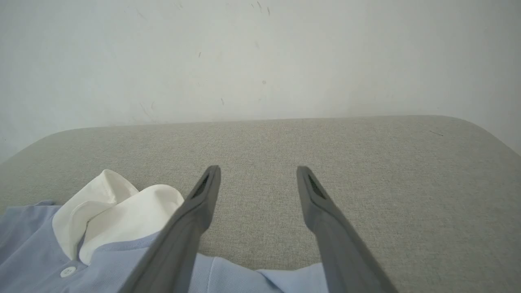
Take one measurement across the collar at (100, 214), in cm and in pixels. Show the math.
Physical size ≈ 12.9 cm
Opposite edges: (56, 236), (164, 184)
Apparent size = √((164 − 56)² + (236 − 184)²) = 120 px
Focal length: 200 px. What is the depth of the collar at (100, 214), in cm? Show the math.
Distance from the camera = focal length × physical size / apparent size = 200 × 12.9 / 120 = 21.5 cm
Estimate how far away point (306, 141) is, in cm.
34.6
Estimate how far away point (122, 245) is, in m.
0.19
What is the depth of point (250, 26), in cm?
44.5
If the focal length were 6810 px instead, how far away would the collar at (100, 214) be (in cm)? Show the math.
Distance from the camera = focal length × physical size / apparent size = 6810 × 12.9 / 120 = 732.1 cm
